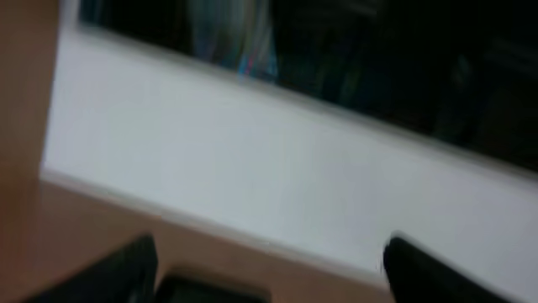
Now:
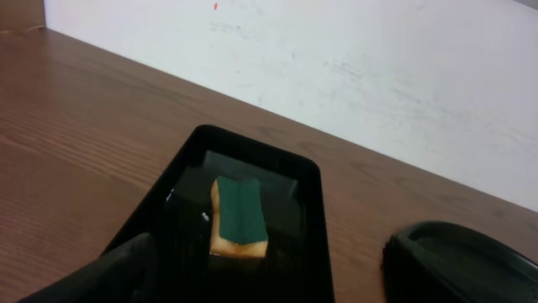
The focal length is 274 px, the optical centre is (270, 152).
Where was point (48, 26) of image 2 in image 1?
[41, 177]
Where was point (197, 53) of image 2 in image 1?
[171, 195]
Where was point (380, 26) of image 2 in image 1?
[316, 171]
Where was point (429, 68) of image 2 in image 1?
[359, 199]
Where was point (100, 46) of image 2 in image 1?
[85, 191]
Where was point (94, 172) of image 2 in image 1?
out of view
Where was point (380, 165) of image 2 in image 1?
[332, 286]
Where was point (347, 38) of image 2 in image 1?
[292, 181]
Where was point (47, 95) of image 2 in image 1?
[35, 256]
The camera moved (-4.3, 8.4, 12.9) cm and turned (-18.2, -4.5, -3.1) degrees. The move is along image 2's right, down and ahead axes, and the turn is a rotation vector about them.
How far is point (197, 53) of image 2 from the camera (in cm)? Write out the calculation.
Same point in image 1: (171, 195)
Lens distortion: small
Corrected for the turn = (171, 195) rotated by (18.2, 4.5, 3.1) degrees = (195, 102)
Disparity in y = 102 - 53 = 49 px
Pixels from centre = 102 - 152 = -50 px
Depth = (focal length * move down - pixels from centre * move ahead) / disparity = (274 * 8.4 - (-50) * 12.9) / 49 = (2301.6 - (-645)) / 49 = 2946.6 / 49 = 60.1 cm
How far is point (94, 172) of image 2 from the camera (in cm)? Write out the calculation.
Same point in image 1: out of view, so can't triangulate
Depth by eye ~ 31.3 cm
